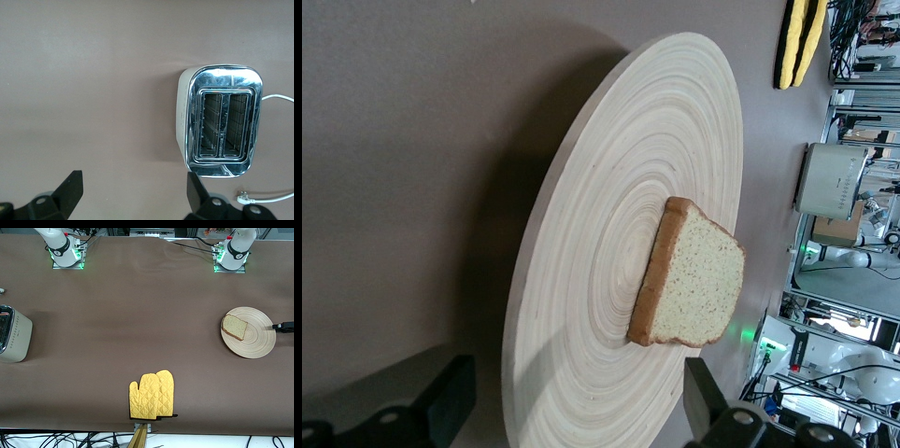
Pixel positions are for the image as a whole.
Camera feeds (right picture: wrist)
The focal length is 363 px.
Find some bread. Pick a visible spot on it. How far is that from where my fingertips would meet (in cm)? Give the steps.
Where the fingertips would meet: at (581, 365), depth ≈ 16.4 cm
Bread: at (694, 280), depth ≈ 30.3 cm
Ahead = object depth - fingertip depth = 30.3 - 16.4 = 13.9 cm
Right of the fingertips ≈ 8.6 cm
Down from the fingertips ≈ -1.8 cm
Straight-line distance = √(ahead² + right² + down²) = √(13.9² + 8.6² + (-1.8)²) = 16.4 cm
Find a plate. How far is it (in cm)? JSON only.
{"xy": [602, 186], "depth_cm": 19.3}
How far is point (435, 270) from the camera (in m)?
0.143
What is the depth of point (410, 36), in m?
0.118
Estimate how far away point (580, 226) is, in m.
0.183
